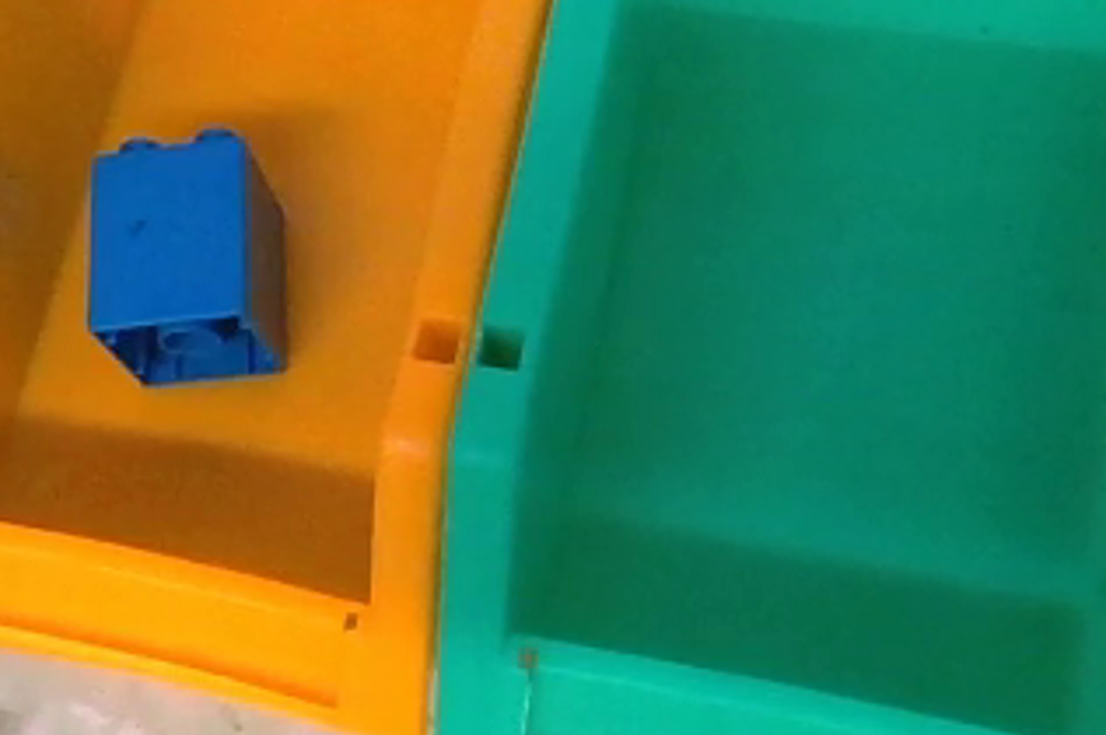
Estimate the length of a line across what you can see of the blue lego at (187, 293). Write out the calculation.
Actual size ≈ 5.0 cm
Edge pixels: (187, 141), (187, 383)
Size in the image = 383 - 141 = 242 px
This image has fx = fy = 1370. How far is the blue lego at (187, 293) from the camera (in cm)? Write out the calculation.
Distance from the camera = focal length × actual size / size in the image = 1370 × 5.0 / 242 = 28.3 cm
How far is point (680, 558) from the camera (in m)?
0.264
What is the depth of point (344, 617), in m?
0.229
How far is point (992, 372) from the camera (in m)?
0.264
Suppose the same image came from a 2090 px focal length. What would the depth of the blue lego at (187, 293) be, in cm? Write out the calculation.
Distance from the camera = focal length × actual size / size in the image = 2090 × 5.0 / 242 = 43.2 cm
